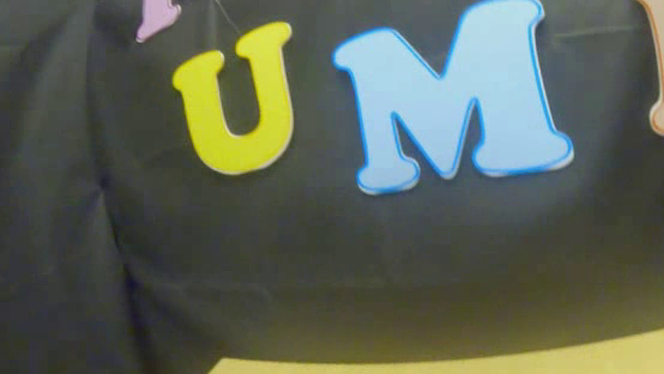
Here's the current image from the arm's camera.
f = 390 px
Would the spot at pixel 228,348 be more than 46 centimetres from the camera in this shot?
yes
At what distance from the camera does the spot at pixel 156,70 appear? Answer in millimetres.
~792 millimetres
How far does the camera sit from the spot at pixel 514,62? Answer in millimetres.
~518 millimetres
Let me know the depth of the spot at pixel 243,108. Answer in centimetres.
~72.5 centimetres
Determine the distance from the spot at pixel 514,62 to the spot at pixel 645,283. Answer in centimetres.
~47.0 centimetres
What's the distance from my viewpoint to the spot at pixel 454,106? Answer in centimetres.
~56.7 centimetres
